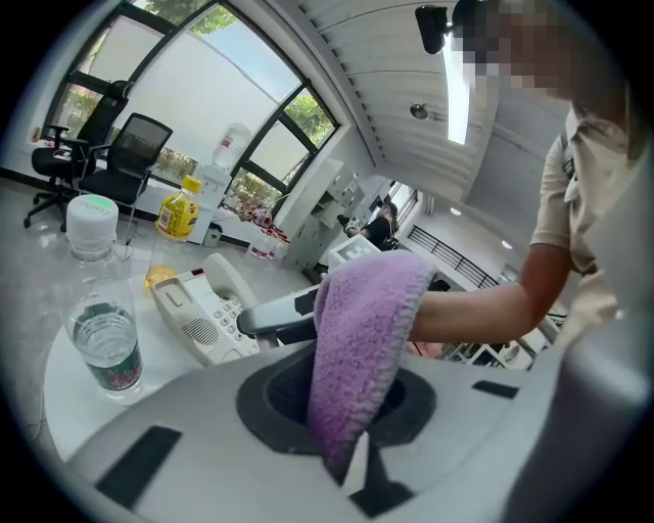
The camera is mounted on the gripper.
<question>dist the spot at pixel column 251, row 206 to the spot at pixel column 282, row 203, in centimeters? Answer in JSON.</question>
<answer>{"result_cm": 53.0}</answer>
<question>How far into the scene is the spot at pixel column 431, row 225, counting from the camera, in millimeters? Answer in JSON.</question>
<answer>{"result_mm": 6841}</answer>
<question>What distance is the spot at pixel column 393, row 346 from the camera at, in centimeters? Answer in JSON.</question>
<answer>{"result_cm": 7.0}</answer>
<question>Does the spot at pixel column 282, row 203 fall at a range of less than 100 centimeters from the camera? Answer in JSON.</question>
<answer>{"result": false}</answer>
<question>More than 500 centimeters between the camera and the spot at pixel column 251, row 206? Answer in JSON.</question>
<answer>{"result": false}</answer>
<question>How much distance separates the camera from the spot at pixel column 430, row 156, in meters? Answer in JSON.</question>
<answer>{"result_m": 1.950}</answer>
